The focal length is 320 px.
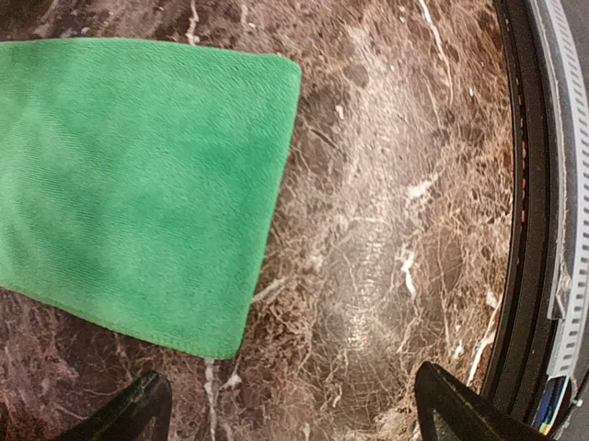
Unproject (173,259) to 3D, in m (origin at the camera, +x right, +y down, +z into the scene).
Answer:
(-0.053, 0.018, 0.140)

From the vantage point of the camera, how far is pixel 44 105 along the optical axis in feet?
0.450

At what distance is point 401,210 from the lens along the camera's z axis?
17.4cm

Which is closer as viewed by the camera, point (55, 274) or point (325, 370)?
point (55, 274)

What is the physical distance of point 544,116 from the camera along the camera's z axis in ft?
0.635

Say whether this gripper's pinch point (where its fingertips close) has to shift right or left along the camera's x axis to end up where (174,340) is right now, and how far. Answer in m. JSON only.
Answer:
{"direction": "left", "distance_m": 0.055}

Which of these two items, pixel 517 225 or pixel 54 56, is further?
pixel 517 225

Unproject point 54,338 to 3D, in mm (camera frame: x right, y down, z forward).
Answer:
(-141, 71, 147)

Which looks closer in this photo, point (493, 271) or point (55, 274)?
point (55, 274)

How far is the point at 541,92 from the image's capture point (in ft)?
0.641

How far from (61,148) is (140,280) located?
0.086 m

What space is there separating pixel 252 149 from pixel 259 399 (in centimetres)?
13.6

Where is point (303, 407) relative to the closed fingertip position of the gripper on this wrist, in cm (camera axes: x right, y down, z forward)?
(0.7, 5.4, 6.9)

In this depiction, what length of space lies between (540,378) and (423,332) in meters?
0.146

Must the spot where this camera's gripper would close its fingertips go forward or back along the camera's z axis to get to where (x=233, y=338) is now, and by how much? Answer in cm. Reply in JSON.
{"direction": "forward", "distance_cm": 4.8}

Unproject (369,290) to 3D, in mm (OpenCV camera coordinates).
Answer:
(46, 39, 169)

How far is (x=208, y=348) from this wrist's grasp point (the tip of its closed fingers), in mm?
58

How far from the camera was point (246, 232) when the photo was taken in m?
0.145

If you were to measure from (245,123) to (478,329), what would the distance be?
0.193m

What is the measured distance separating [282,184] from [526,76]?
0.761 feet

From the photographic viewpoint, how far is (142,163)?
0.472ft

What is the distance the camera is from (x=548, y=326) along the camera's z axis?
18.4 centimetres

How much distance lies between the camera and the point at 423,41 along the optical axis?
18.3 centimetres

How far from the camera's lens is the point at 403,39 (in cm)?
18.1

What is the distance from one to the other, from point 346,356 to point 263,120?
135 millimetres
